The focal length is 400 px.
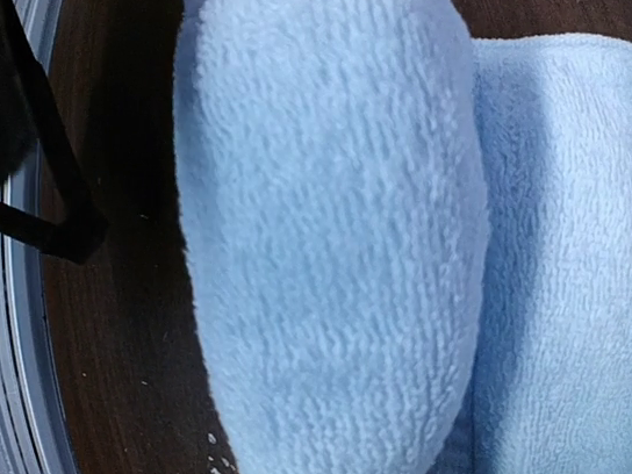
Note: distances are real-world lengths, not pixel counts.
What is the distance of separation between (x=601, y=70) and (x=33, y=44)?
26.7cm

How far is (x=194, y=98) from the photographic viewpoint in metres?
0.049

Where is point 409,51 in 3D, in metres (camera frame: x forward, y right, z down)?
(0.040, 0.010, -0.021)

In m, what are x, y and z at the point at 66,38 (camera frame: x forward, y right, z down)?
(0.159, -0.129, -0.103)

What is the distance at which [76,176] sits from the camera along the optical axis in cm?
11.0

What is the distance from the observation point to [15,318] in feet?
0.579

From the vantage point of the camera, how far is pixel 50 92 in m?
0.111

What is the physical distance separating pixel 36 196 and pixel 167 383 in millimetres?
121

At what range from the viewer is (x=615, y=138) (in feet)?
0.177

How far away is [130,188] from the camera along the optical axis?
13.4 centimetres

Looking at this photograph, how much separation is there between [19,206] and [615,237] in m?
0.244

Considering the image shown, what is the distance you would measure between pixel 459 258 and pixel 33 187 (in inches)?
8.12

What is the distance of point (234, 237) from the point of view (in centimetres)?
4.8

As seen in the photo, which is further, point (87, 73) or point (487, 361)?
point (87, 73)

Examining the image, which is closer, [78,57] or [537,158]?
[537,158]

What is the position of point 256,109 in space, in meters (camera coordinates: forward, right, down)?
(0.045, -0.007, -0.015)

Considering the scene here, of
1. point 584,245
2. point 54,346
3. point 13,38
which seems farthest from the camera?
point 54,346

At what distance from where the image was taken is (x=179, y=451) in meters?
0.128

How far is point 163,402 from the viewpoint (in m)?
0.130

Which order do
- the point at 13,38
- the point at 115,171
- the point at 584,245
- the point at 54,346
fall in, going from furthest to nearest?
the point at 54,346 > the point at 115,171 > the point at 13,38 > the point at 584,245

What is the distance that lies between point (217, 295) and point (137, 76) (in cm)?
12.3

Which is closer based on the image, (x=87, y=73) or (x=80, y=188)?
(x=80, y=188)
